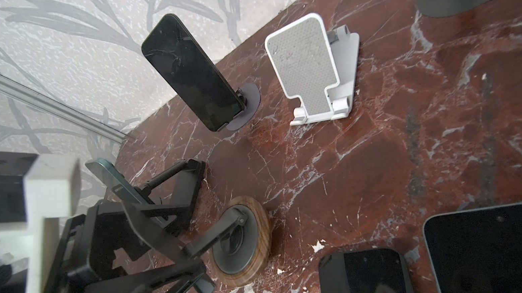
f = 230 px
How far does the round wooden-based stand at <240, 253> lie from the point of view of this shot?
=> Around 0.239 m.
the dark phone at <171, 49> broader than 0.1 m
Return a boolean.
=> False
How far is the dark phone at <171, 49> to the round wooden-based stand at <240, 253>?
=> Around 0.257 m.
